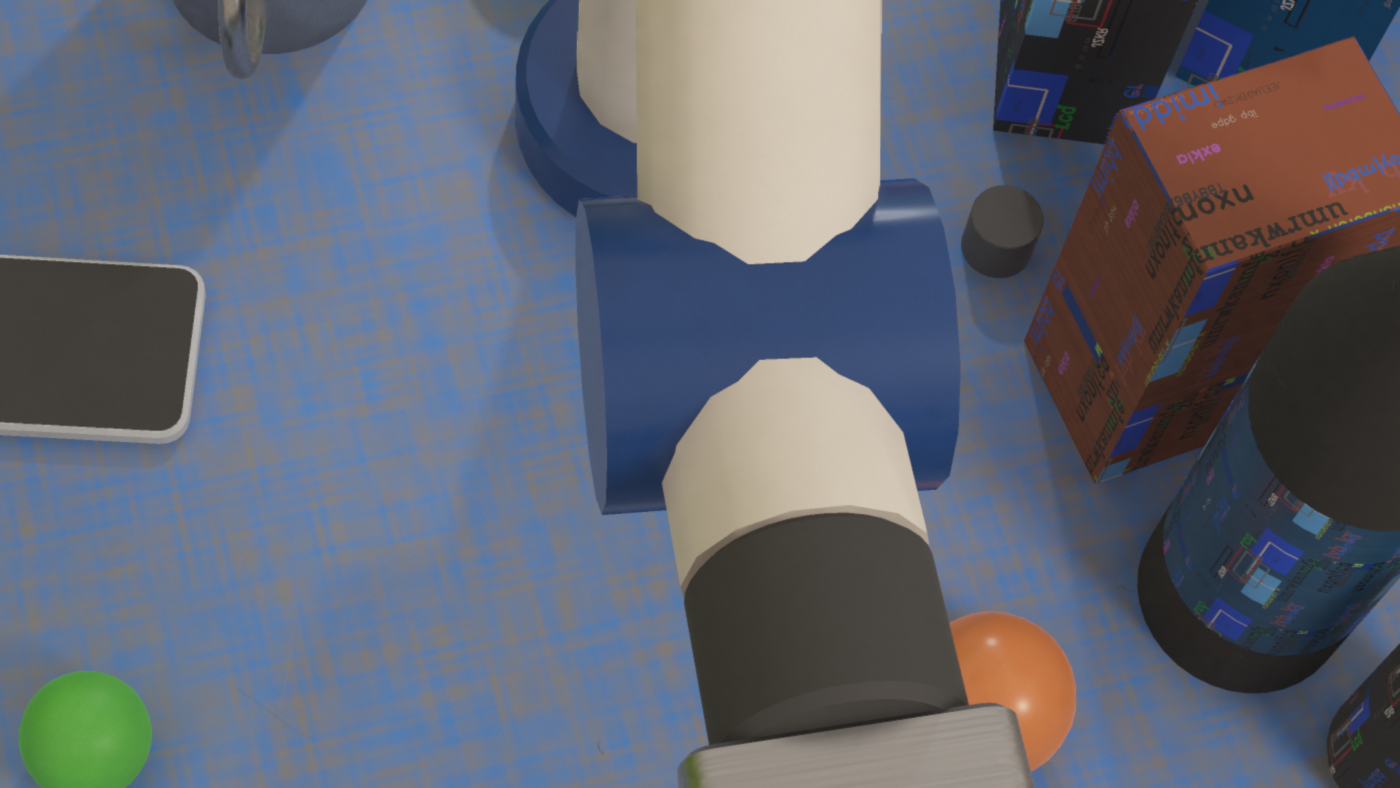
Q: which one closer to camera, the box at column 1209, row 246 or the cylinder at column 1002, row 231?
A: box
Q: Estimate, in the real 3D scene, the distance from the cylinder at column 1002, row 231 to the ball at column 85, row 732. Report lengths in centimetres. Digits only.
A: 37.5
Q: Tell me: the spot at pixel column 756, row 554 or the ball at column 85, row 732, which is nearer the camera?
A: spot at pixel column 756, row 554
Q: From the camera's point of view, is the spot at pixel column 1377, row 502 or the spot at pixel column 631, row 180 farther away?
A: spot at pixel column 631, row 180
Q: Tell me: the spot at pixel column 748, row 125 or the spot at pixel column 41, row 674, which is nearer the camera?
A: spot at pixel column 748, row 125
